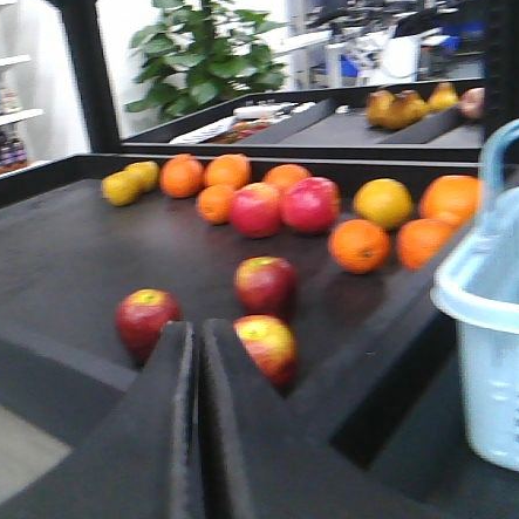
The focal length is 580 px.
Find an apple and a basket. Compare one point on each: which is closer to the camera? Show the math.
Apple: at (144, 311), depth ≈ 64.0 cm
Basket: at (504, 281), depth ≈ 52.8 cm
Depths: 52.8 < 64.0
Closer to the camera: basket
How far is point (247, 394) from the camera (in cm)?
8.8
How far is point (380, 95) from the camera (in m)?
1.62
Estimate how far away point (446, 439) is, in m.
0.47
